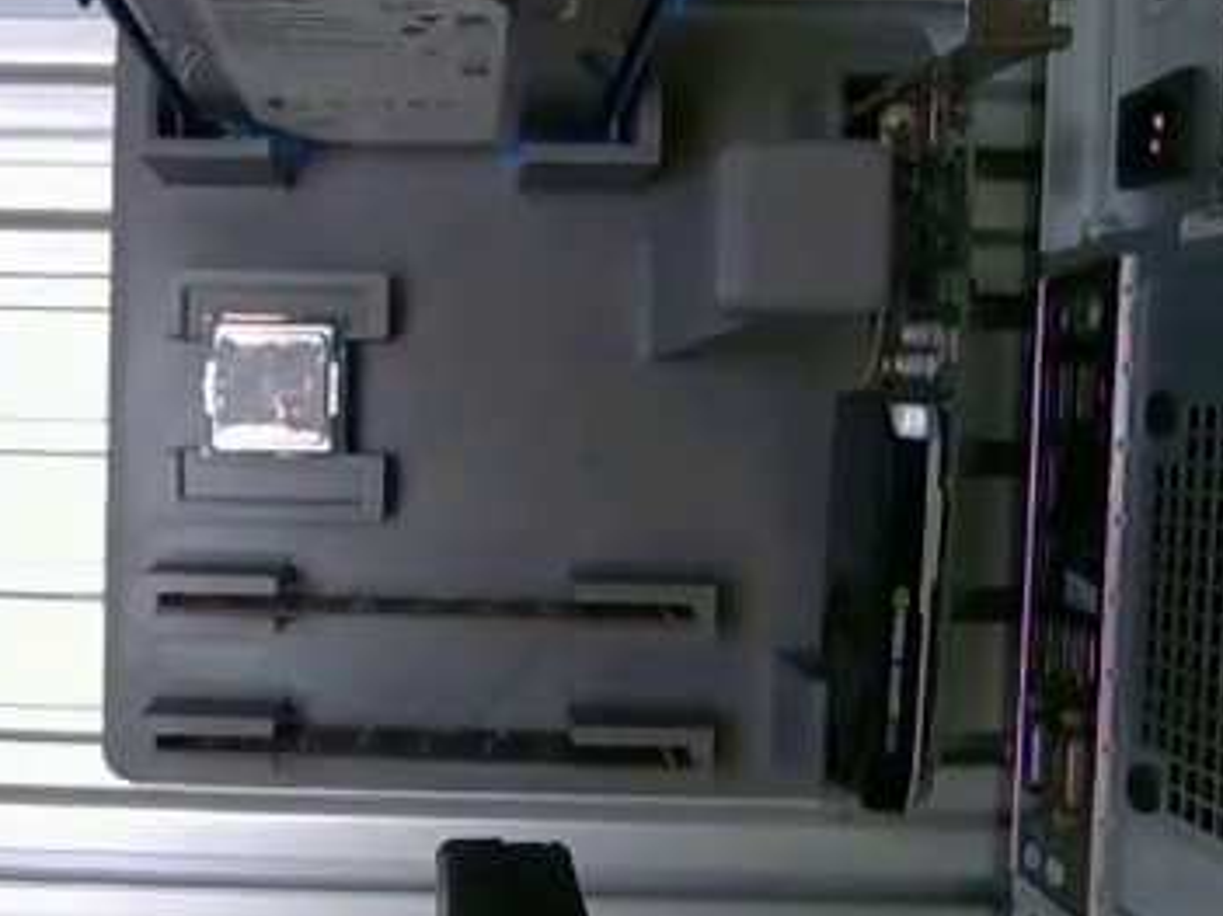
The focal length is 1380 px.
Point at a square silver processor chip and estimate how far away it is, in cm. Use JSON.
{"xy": [273, 367], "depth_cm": 35.3}
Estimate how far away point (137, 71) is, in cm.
36.6
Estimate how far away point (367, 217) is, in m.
0.363
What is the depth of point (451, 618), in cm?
36.5
